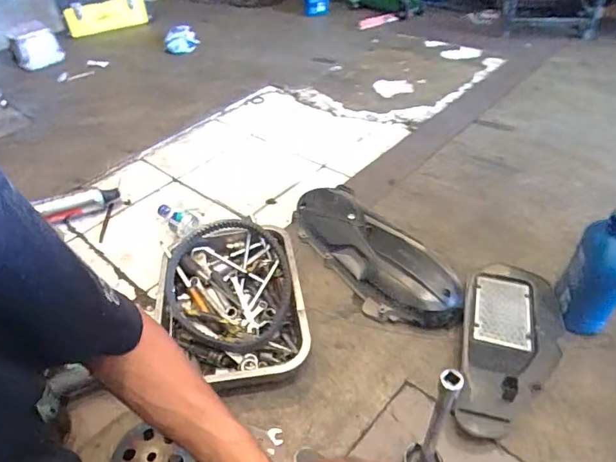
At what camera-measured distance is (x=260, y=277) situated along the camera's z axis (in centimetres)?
89.8

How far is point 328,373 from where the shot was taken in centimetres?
78.1

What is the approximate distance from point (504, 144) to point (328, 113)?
57.7cm

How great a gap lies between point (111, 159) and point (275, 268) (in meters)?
0.798

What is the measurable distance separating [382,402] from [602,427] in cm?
32.4

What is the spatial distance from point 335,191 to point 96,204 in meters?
0.655

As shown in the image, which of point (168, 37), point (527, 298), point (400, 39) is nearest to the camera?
point (527, 298)

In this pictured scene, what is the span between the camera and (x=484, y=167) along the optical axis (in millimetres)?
1185

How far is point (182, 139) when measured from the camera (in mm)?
1480

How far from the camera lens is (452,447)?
670 mm

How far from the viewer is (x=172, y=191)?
1224 mm

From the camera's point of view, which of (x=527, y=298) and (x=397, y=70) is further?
(x=397, y=70)

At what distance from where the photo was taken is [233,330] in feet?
2.547

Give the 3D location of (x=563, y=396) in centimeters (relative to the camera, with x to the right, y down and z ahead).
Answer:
(40.2, 26.3, 73.8)

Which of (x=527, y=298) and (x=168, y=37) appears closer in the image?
(x=527, y=298)

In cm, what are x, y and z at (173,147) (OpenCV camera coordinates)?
(-47.3, -29.2, 150.3)

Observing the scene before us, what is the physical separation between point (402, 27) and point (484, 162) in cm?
111.8

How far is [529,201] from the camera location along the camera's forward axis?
3.628ft

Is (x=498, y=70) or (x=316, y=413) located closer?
(x=316, y=413)

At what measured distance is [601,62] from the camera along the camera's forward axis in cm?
135.6

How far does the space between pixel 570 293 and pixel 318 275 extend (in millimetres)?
455

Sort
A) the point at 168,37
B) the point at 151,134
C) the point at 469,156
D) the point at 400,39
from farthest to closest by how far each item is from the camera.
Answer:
1. the point at 168,37
2. the point at 400,39
3. the point at 151,134
4. the point at 469,156

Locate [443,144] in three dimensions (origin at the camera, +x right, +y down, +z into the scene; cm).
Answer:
(37.3, -24.0, 126.6)
